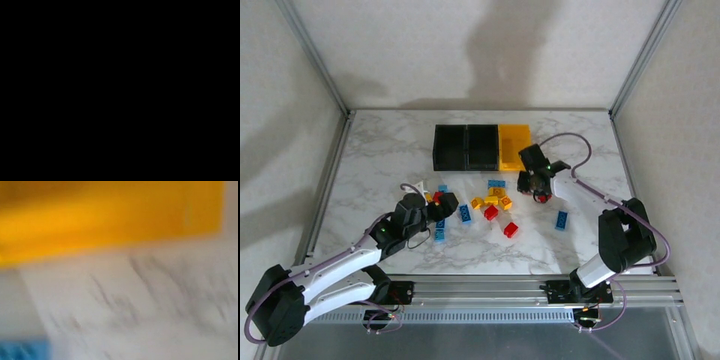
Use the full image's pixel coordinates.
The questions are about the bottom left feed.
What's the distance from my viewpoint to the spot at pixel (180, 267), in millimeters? That's 197 mm.
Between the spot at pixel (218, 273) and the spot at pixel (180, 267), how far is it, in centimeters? Somewhere around 2.0 cm.
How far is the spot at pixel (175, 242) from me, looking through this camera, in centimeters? 19.9 cm.
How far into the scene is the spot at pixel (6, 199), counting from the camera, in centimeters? Around 19.8 cm.
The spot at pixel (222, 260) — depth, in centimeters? Roughly 19.4 cm from the viewpoint.
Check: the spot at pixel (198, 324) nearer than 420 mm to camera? Yes.
